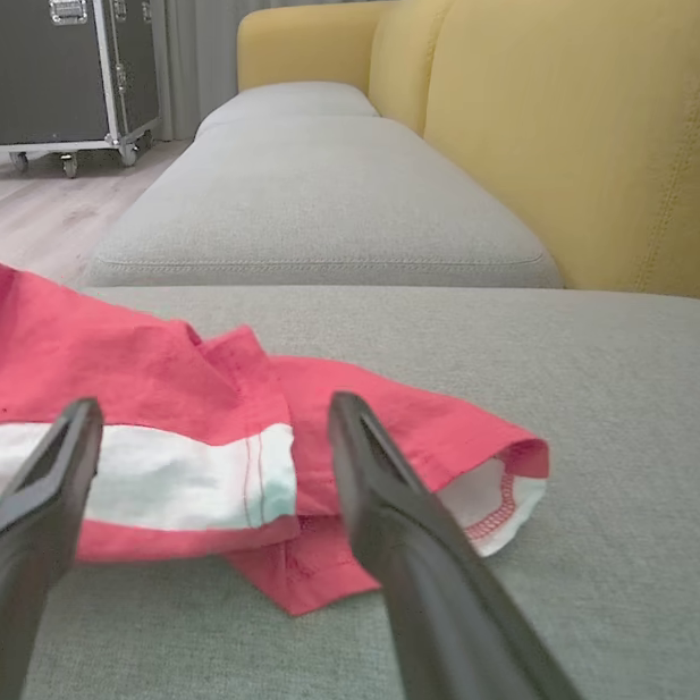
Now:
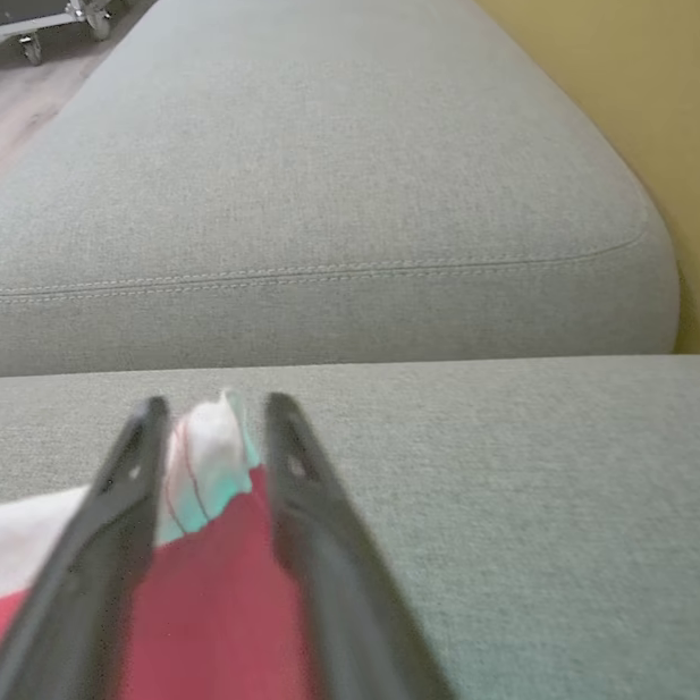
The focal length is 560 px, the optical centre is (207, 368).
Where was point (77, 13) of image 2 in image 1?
[114, 141]
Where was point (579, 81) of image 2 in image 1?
[506, 194]
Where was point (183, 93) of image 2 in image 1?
[252, 175]
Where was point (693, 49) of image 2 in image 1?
[566, 166]
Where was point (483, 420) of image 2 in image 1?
[454, 283]
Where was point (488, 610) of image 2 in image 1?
[460, 314]
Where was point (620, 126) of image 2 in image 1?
[530, 215]
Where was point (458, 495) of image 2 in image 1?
[445, 294]
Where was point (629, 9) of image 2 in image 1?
[533, 149]
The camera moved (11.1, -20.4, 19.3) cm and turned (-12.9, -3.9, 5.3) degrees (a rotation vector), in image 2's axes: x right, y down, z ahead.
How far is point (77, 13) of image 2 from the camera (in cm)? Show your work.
In image 1: (114, 141)
Lens distortion: small
With the camera's turn undone = (114, 141) rotated by (12.9, 3.9, -5.3) degrees = (114, -10)
Shift in x = 114 − 77 = 37 px
Pixels from centre = 114 − 207 = -93 px
Depth = (focal length × move right − pixels from centre × move ahead) ÷ shift = (560 × 11.1 − (-93) × 19.3) ÷ 37 = (6216 − (-1794.9)) ÷ 37 = 8010.9 ÷ 37 = 216.5 cm
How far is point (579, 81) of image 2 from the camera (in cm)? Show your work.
In image 1: (506, 194)
Lens distortion: too large to triangulate
Depth by eye ≈ 53.3 cm
